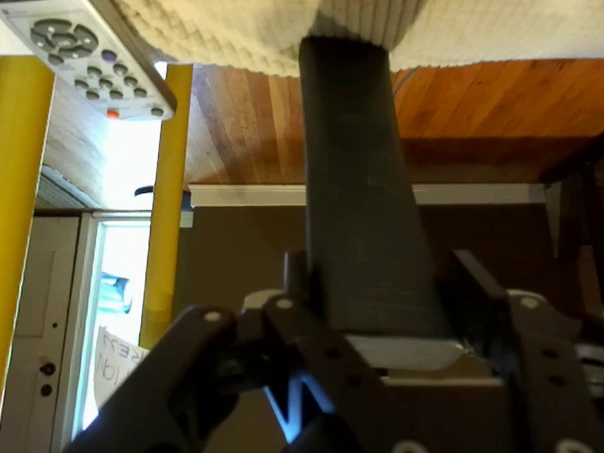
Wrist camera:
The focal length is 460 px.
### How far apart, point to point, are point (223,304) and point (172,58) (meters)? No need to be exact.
Approx. 2.21 meters

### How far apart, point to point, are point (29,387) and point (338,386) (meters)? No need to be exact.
Approx. 3.23 meters

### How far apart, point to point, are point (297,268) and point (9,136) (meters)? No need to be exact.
Approx. 0.52 meters

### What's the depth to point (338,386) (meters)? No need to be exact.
Approx. 0.09 meters

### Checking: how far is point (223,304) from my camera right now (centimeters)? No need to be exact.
Approx. 239 centimeters

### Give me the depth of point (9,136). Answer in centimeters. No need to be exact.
Approx. 53 centimeters

